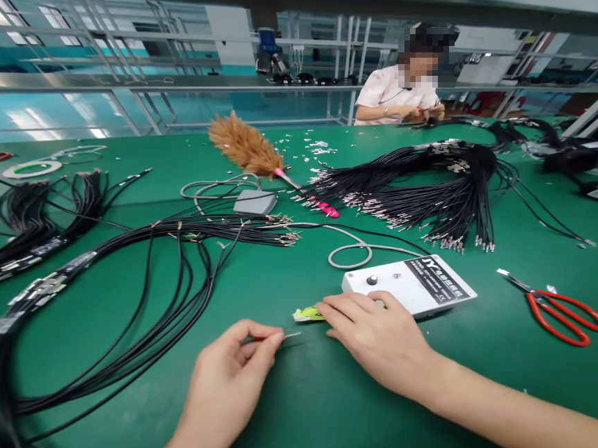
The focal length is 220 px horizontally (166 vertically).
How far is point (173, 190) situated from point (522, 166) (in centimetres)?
107.2

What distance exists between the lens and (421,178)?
24.01 inches

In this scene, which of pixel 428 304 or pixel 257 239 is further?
pixel 257 239

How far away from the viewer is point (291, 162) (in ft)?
2.316

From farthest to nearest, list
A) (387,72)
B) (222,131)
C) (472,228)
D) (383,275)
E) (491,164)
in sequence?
(387,72) → (222,131) → (491,164) → (472,228) → (383,275)

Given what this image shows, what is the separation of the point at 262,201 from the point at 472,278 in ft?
1.479

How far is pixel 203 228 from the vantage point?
1.483 ft

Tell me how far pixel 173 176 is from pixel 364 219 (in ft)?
1.797

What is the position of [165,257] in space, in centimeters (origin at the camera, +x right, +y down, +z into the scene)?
(-22.8, 7.5, 41.3)

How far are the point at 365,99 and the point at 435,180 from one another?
2.567ft

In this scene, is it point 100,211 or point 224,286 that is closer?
point 224,286

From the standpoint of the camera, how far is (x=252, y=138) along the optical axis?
2.215ft

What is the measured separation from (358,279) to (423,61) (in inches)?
61.00

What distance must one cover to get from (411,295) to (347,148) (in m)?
0.725

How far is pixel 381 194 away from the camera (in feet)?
1.720

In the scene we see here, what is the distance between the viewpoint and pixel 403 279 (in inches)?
11.69

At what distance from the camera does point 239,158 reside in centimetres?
68.2

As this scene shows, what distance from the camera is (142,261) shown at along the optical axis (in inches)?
15.98

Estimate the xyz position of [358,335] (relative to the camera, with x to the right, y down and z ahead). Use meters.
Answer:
(0.058, 0.143, 0.214)

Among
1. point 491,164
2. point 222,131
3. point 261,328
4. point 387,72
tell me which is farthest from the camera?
point 387,72

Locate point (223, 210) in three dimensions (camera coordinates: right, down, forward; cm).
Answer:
(-16.4, -4.0, 50.3)

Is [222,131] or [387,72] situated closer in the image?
[222,131]

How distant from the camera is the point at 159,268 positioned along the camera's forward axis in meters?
0.398
